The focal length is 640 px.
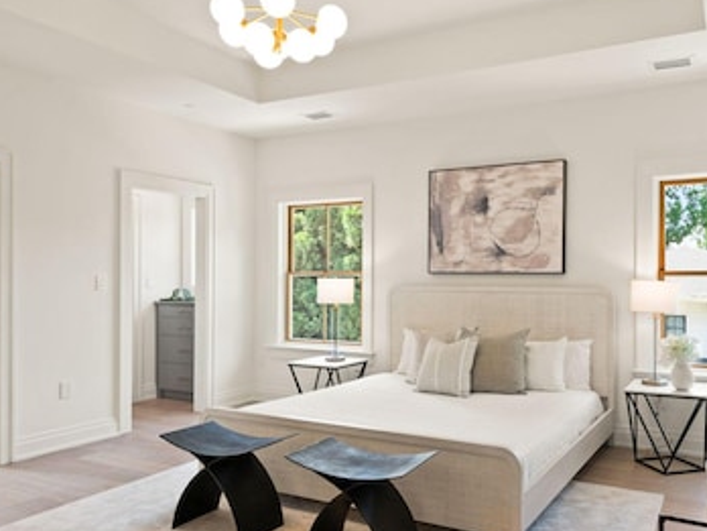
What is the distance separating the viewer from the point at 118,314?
529 centimetres

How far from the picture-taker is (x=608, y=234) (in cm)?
460

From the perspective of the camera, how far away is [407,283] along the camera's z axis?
5.57 meters

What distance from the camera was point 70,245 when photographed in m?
4.98

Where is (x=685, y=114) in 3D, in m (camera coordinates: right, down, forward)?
(2.35, -1.06, 4.31)

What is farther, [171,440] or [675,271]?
[675,271]

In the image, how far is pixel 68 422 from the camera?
4922 millimetres

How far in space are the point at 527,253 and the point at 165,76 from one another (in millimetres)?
2915

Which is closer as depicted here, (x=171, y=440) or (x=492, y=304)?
(x=171, y=440)

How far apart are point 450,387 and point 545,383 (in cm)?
70

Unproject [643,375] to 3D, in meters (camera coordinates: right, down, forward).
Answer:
(2.11, 0.80, 4.40)

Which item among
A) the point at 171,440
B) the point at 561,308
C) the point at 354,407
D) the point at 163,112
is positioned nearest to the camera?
the point at 171,440

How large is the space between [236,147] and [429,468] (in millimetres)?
4256

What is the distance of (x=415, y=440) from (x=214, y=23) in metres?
3.01

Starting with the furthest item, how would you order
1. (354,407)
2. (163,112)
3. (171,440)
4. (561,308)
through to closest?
(163,112) → (561,308) → (354,407) → (171,440)

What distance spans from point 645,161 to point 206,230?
151 inches

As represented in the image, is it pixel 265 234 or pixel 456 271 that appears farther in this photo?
pixel 265 234

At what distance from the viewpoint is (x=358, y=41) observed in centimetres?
463

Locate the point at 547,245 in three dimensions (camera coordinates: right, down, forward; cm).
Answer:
(152, -16, 484)

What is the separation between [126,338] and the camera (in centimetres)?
533

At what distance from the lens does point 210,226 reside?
610cm

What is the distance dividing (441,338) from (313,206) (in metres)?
2.16

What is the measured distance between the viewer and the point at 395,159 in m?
5.69
